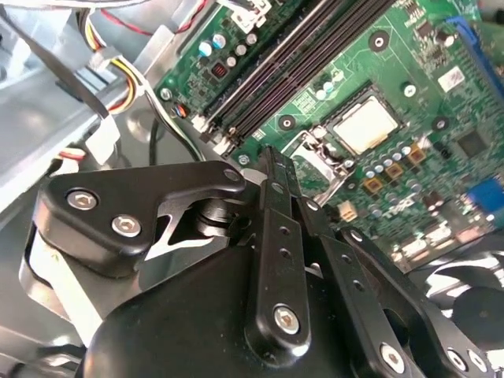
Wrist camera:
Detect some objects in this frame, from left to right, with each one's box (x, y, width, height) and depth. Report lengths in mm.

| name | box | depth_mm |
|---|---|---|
| multicolored wire bundle | [77, 9, 129, 152] | 193 |
| red wire | [101, 9, 52, 27] | 196 |
| green motherboard | [160, 0, 344, 265] | 209 |
| white plastic connector | [191, 115, 18, 18] | 200 |
| white plastic connector | [213, 137, 19, 19] | 213 |
| white plastic connector | [232, 0, 40, 34] | 162 |
| white plastic connector | [338, 201, 20, 21] | 248 |

